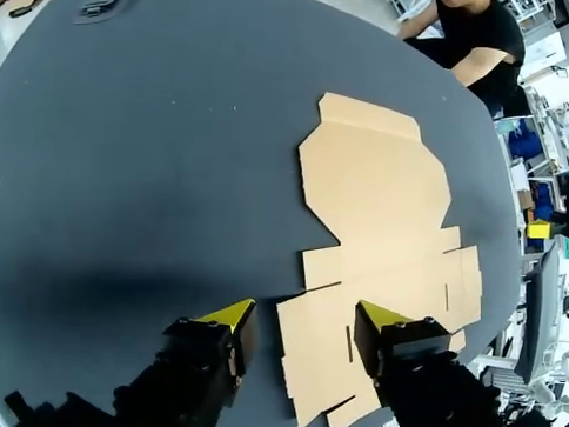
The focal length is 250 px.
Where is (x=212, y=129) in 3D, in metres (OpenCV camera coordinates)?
(-0.068, -0.076, 0.214)

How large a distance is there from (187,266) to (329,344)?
0.151 m

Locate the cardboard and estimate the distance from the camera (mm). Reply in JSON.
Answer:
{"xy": [382, 220], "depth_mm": 269}

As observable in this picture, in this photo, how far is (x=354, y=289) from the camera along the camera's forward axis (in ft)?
0.784

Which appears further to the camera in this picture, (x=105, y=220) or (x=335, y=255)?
(x=335, y=255)

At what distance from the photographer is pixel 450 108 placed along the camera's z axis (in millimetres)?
416

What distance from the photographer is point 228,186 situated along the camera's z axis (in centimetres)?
21.1

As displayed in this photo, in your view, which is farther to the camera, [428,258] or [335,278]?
[428,258]

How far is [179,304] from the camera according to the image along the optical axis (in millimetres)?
177

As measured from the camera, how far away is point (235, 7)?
9.89 inches

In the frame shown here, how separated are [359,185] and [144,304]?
242 mm

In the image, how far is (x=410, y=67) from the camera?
0.382 m

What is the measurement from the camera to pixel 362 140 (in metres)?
0.281

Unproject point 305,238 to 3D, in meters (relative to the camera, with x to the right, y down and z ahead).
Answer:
(0.019, 0.023, 0.230)

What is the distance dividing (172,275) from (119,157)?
4.35 inches

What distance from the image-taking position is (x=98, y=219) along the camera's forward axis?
16.2cm

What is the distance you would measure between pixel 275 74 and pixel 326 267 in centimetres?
21.7

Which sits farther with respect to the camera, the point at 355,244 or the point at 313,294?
the point at 355,244
